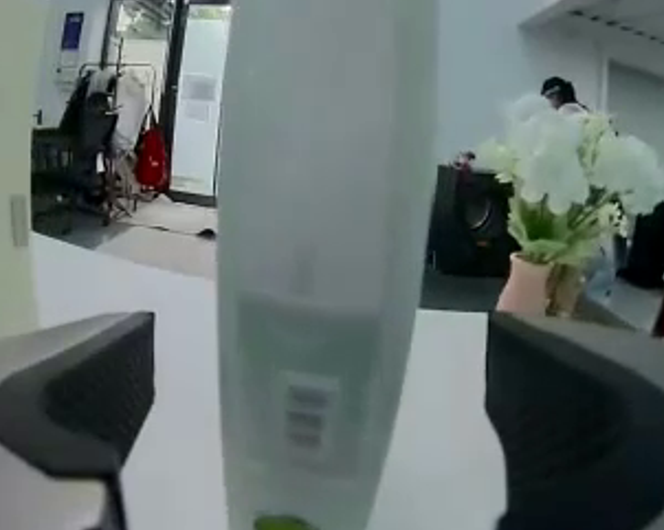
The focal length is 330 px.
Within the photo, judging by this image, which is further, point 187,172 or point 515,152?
point 187,172

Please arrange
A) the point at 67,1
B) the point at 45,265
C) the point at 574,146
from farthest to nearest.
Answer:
the point at 67,1, the point at 45,265, the point at 574,146

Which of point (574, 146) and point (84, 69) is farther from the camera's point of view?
point (84, 69)

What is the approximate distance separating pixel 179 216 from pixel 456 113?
111.59 inches

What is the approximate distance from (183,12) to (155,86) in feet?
3.013

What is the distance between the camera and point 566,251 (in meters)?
0.283

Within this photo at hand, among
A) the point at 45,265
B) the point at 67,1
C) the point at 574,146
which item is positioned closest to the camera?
the point at 574,146

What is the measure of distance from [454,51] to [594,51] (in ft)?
5.477

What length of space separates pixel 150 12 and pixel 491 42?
12.247 feet

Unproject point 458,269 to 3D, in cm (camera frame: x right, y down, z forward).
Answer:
(100.5, 6.7, 265.3)

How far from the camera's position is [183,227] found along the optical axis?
2765mm

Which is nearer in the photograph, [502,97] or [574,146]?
[574,146]

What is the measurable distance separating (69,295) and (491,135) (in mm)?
3327

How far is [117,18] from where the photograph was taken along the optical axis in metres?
2.606

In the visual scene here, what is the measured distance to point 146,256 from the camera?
84.80 inches

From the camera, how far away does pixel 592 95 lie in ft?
8.791

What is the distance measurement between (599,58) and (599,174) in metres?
4.018

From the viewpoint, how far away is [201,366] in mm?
331

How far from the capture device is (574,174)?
21.8 cm

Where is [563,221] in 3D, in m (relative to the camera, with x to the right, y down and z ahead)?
(0.206, -0.026, 0.267)

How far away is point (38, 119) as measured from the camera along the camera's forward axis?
273.5 centimetres

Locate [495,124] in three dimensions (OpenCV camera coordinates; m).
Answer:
(1.605, -1.245, 2.799)

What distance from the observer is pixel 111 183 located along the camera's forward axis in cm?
267.8
